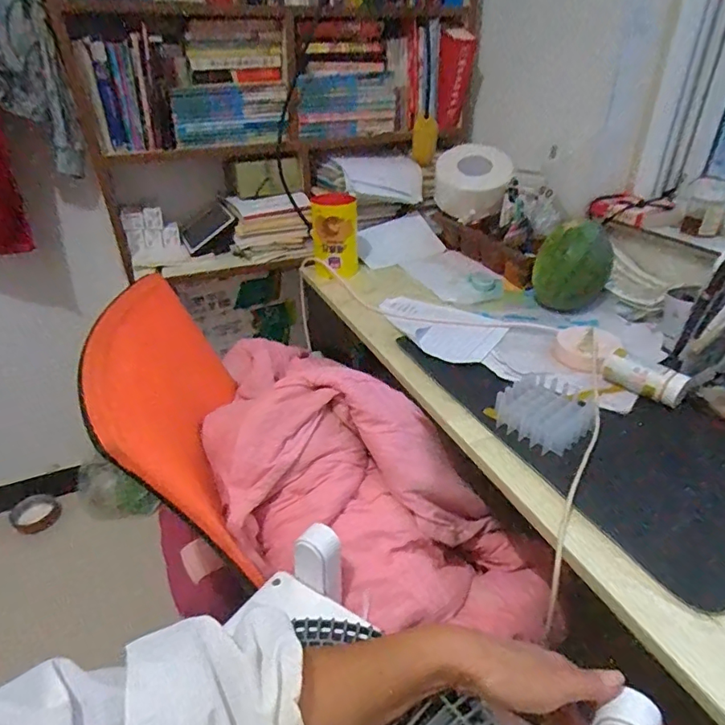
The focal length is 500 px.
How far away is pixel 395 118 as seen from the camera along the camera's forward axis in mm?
1357

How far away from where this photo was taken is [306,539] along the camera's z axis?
1.679ft

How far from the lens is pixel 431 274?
1.22 meters

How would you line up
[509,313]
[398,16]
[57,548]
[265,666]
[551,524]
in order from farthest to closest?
[57,548], [398,16], [509,313], [551,524], [265,666]

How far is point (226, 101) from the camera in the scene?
120.6 cm

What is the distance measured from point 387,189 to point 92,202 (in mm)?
768

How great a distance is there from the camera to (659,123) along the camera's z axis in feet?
3.58

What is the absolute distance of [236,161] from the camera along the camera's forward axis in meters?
1.31

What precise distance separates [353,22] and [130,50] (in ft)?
1.88

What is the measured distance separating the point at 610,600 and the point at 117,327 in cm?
71.6

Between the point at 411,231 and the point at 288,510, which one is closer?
the point at 288,510

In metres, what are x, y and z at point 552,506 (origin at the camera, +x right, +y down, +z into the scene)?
(0.222, 0.169, 0.579)

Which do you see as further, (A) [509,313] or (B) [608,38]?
(B) [608,38]

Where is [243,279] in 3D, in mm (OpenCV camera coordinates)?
(-332, -231, 1376)

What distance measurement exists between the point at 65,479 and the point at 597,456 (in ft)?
5.35

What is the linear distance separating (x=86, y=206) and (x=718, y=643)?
57.28 inches

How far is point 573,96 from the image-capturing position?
1.19 metres

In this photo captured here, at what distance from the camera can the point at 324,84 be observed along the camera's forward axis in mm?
1265

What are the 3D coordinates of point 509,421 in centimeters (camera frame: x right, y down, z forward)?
(19.9, 8.0, 66.8)

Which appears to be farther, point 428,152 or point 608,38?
point 428,152

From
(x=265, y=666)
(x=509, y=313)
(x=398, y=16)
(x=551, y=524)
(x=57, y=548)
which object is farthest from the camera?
(x=57, y=548)

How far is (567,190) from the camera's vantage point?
1201 mm

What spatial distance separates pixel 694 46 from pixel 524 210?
1.445 ft
